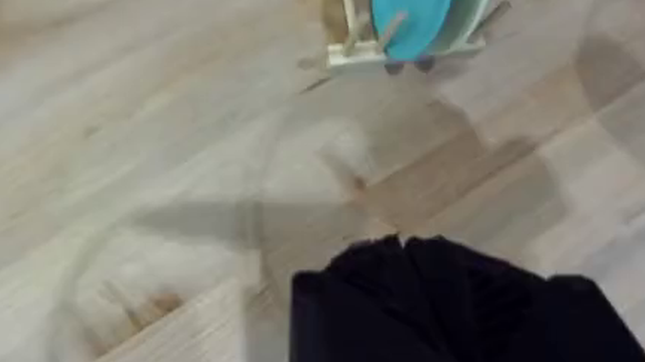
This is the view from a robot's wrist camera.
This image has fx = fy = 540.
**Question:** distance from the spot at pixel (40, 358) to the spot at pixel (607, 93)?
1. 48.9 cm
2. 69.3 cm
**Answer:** 1. 48.9 cm

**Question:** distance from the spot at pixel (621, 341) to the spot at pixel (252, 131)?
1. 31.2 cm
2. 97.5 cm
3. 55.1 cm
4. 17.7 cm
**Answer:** 1. 31.2 cm

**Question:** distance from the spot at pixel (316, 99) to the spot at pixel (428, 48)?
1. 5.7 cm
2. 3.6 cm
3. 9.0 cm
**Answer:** 3. 9.0 cm

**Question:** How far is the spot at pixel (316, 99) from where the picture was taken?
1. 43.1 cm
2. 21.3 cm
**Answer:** 1. 43.1 cm

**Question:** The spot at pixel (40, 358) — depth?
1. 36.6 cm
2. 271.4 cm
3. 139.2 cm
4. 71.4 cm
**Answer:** 1. 36.6 cm

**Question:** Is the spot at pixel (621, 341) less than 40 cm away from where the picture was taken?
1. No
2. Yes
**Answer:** 2. Yes

